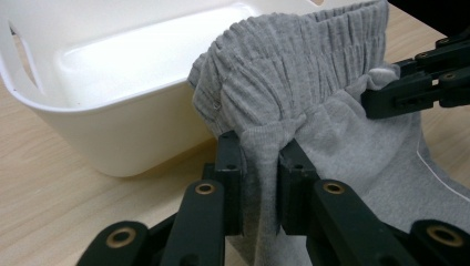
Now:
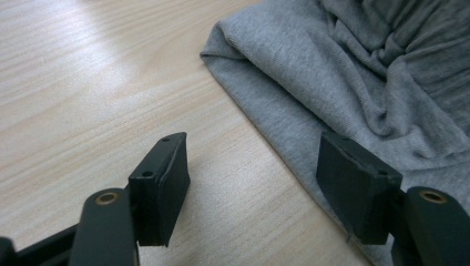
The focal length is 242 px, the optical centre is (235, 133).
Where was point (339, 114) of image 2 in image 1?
moved
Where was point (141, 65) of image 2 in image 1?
out of view
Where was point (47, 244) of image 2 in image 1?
on the gripper
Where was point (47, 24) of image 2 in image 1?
out of view
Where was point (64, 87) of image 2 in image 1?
out of view
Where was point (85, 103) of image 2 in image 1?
out of view
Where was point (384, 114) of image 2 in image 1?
moved
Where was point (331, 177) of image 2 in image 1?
on the gripper
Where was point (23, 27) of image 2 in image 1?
out of view
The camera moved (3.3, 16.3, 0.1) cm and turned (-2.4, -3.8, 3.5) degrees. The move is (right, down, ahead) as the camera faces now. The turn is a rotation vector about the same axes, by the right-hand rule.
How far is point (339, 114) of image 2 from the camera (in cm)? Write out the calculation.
Same point in image 1: it moved, so can't triangulate
Depth: about 9.9 cm
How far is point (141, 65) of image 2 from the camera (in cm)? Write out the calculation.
Same point in image 1: out of view, so can't triangulate
Depth: about 14.6 cm
